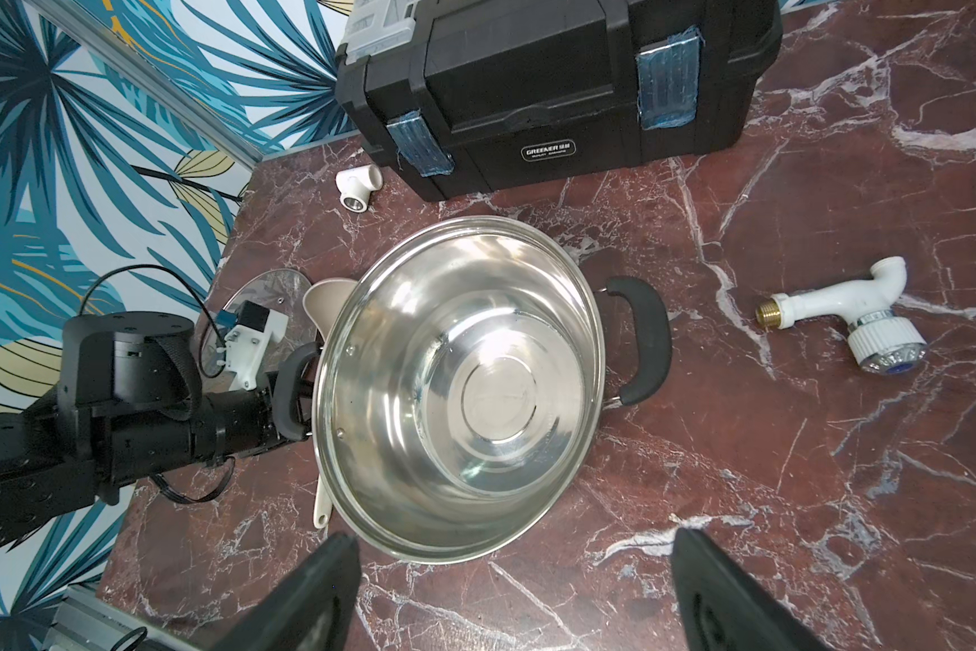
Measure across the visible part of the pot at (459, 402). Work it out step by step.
Real size: about 25.4 cm
Opposite edges: (342, 515), (574, 264)
Apparent size = sqrt((574 - 342)^2 + (515 - 264)^2) = 342 px
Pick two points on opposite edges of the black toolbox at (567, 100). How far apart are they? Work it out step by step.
Real size: about 39.8 cm
Opposite edges: (338, 100), (750, 100)
Apparent size = 750 - 338 = 412 px
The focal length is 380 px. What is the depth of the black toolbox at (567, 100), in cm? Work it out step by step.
Depth = focal length * real size / apparent size = 380 * 39.8 / 412 = 36.7 cm
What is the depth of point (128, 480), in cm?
29.3
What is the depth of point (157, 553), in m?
0.510
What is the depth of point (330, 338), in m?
0.353
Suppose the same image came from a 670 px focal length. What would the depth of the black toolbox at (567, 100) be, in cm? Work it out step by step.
Depth = focal length * real size / apparent size = 670 * 39.8 / 412 = 64.7 cm
